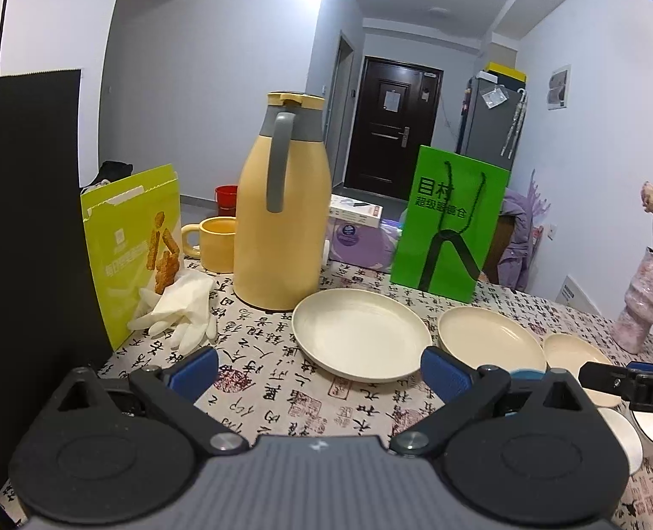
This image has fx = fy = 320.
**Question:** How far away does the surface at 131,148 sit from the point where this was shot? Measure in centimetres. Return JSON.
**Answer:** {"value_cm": 303.5}

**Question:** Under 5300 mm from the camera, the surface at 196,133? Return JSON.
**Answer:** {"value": true}

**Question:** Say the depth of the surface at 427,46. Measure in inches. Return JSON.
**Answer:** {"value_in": 145.2}

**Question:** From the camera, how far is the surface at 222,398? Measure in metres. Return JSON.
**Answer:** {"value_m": 0.308}

